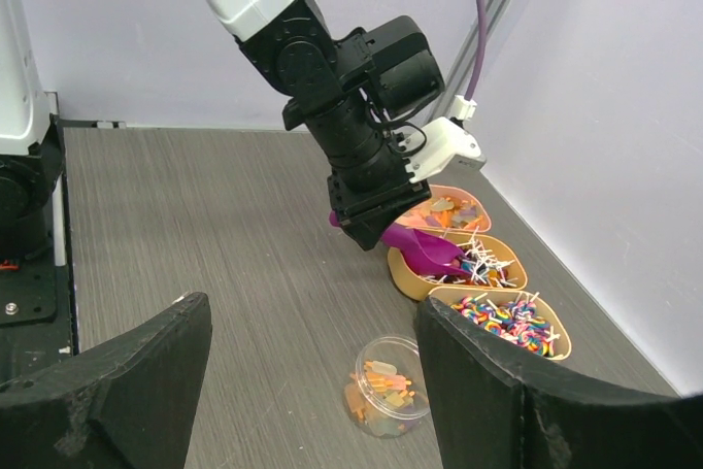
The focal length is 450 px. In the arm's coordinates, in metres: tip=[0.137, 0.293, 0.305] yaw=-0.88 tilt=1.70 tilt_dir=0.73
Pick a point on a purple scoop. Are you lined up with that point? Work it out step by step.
Purple scoop: pixel (428, 252)
Spot straight below the gripper: below the picture
Offset right in the picture ≈ 0.206 m
Offset up in the picture ≈ 0.314 m
Picture right, in the arm's axes = (cos(yaw), sin(yaw)) = (cos(-0.88), sin(-0.88)) = (0.637, -0.771)
Picture up, in the arm's axes = (-sin(yaw), cos(yaw)) = (0.771, 0.637)
Move = offset right · picture right + offset up · picture up = 0.206 · (0.637, -0.771) + 0.314 · (0.771, 0.637) = (0.373, 0.041) m
Target = tip + move = (0.137, 0.293) + (0.373, 0.041) = (0.510, 0.334) m
Distance to move = √(0.373² + 0.041²) = 0.375 m
Lined up (within 0.02 m)? 0.375 ≥ 0.02, so no
